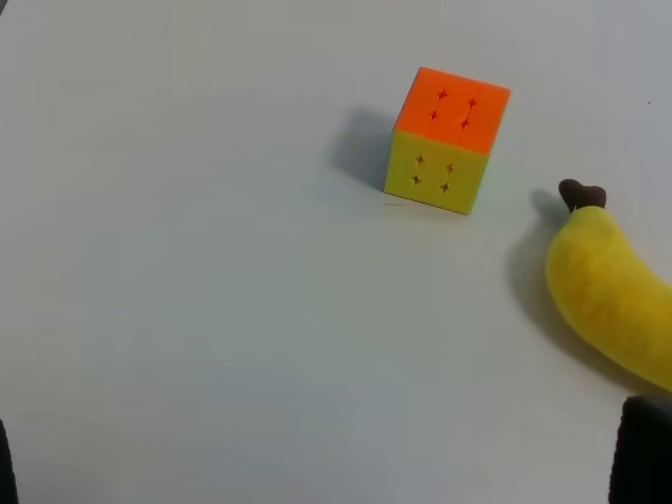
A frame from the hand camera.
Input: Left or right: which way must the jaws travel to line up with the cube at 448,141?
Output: Right
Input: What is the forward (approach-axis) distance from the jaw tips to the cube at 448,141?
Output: 304 mm
